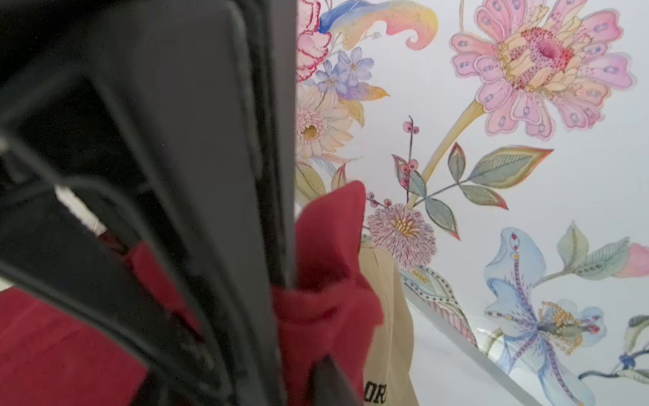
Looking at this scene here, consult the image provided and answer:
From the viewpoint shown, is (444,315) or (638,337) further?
(444,315)

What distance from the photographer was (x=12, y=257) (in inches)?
2.38

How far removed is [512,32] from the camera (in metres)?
0.44

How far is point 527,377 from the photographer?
604 millimetres

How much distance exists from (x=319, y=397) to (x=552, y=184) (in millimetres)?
481

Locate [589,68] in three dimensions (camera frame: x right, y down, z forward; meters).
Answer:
(0.246, -0.124, 0.437)

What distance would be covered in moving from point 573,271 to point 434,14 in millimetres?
308

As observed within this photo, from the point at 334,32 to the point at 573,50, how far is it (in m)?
0.24

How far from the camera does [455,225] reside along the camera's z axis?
56.4 cm

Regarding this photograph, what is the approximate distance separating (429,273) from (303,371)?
54.2 centimetres

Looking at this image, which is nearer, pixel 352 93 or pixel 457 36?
pixel 457 36

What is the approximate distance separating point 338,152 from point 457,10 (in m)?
0.22

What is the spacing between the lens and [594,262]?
520 millimetres

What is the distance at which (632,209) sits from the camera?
481 millimetres

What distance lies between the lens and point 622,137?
45.5 cm

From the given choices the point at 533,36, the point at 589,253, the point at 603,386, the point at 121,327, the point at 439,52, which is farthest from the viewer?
the point at 603,386

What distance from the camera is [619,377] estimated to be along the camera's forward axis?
566 mm

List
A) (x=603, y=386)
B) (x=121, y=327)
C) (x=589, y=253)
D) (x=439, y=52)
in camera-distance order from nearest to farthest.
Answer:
(x=121, y=327), (x=439, y=52), (x=589, y=253), (x=603, y=386)

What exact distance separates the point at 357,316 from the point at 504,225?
0.48m

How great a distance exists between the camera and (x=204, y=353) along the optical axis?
81 millimetres

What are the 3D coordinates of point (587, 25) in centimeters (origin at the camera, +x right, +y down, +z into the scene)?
(23.9, -15.8, 42.1)

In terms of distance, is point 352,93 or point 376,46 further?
point 352,93

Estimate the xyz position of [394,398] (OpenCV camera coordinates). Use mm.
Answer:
(54, 155, 402)
